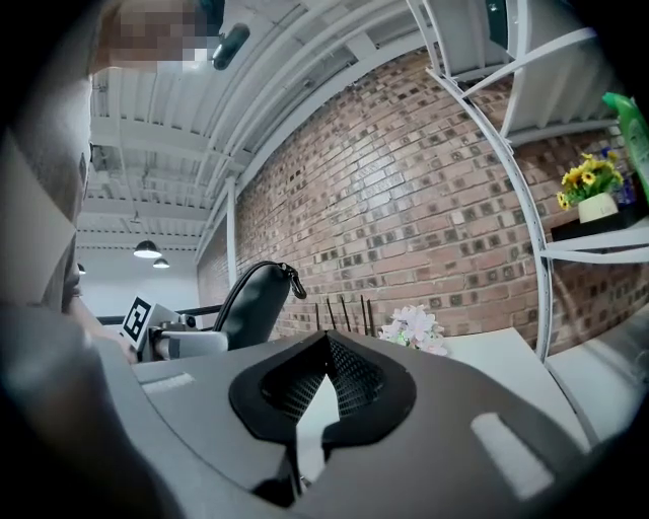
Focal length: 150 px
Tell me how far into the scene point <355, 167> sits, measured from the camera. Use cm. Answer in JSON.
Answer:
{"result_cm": 75.3}
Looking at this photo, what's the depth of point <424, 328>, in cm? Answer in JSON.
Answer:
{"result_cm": 30.3}
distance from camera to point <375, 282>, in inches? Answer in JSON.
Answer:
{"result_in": 26.9}
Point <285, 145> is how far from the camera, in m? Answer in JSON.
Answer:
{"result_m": 1.214}
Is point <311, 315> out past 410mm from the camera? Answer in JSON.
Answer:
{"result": true}
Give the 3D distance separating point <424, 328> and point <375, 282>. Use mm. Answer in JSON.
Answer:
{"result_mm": 383}
